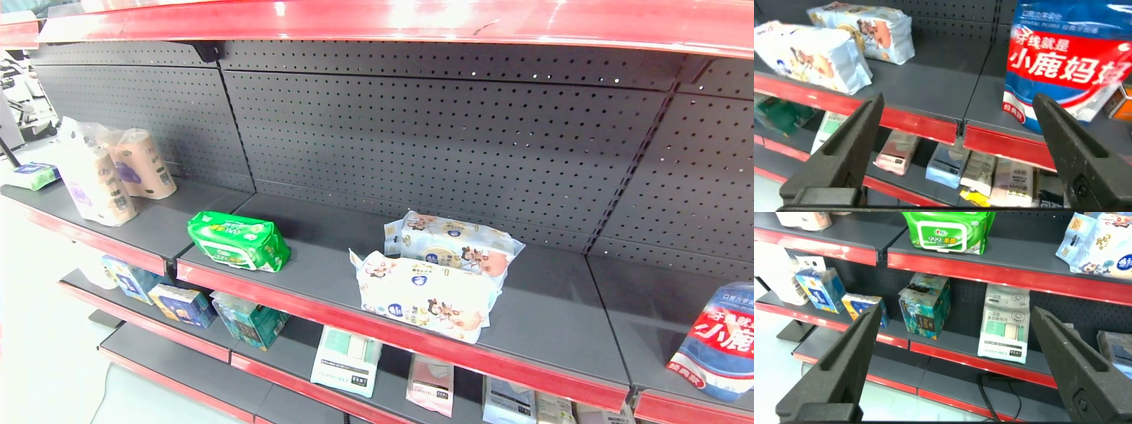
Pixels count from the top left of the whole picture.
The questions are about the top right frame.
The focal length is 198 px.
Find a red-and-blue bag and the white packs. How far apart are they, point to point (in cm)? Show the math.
Red-and-blue bag: pixel (1066, 62), depth: about 24.4 cm
White packs: pixel (810, 56), depth: about 33.0 cm
Offset in the image plane: about 37.4 cm
Depth offset = 33.0 - 24.4 = 8.6 cm
Total distance = sqrt(offset in the image plane^2 + depth offset^2) = sqrt(37.4^2 + 8.6^2) = 38.4 cm
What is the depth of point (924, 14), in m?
0.53
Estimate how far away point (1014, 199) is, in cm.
55.4
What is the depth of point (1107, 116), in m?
0.31
